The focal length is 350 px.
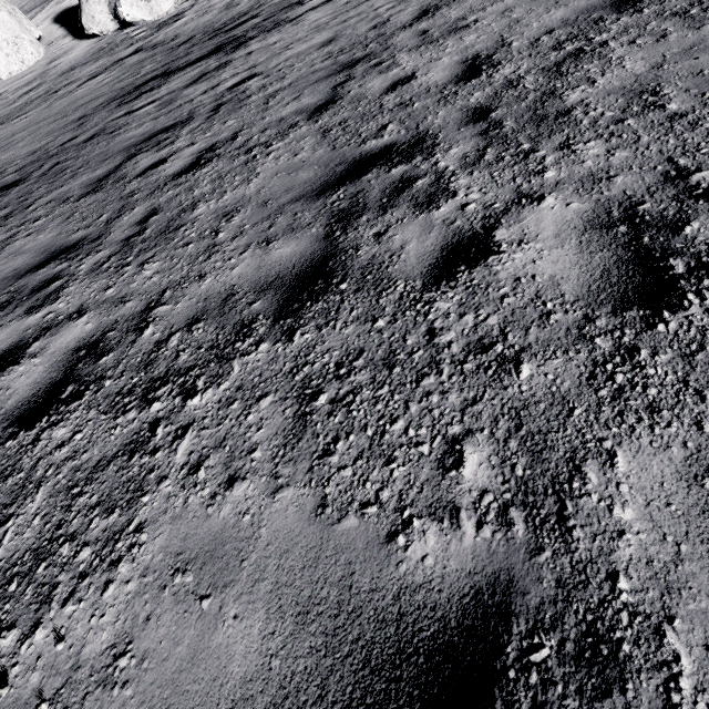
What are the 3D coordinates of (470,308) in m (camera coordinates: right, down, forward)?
(0.70, -0.28, 2.15)

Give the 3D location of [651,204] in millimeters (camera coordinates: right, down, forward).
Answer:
(1909, -963, 2275)

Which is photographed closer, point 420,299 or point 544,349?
point 544,349

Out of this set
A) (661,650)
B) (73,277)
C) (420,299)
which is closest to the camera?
(661,650)

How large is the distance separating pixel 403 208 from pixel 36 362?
11.3ft

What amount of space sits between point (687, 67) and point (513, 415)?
13.0ft

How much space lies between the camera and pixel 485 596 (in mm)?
1296

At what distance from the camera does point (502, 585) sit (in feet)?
4.27

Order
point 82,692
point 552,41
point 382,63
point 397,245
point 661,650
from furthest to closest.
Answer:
point 382,63
point 552,41
point 397,245
point 82,692
point 661,650

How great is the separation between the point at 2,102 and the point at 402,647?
25.8 meters

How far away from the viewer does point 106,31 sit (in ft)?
60.0

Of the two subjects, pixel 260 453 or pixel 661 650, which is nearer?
pixel 661 650

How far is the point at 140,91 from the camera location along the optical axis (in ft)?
34.9

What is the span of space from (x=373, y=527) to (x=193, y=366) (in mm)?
1713

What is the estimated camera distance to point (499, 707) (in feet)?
3.67

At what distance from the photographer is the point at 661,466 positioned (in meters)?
1.39

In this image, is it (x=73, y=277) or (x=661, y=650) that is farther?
(x=73, y=277)

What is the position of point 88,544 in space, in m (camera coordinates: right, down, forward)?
(-1.40, 1.00, 1.87)

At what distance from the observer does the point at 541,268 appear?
2193 millimetres

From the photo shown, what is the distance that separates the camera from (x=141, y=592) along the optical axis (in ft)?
5.39

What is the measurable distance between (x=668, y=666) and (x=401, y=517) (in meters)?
0.91

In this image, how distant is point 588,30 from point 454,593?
624 centimetres

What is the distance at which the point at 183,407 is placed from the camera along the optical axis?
2.30 m
